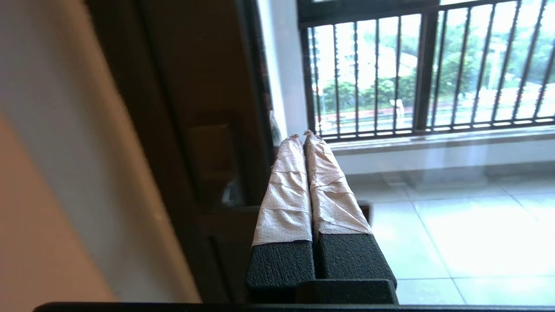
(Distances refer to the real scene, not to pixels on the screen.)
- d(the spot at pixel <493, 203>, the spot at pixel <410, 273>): 0.77 m.
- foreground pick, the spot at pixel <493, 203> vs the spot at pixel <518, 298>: The spot at pixel <518, 298>.
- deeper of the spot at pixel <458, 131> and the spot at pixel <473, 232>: The spot at pixel <458, 131>.
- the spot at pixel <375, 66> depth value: 1.80 m.
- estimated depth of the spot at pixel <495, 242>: 1.49 m.
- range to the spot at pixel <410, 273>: 1.40 m.
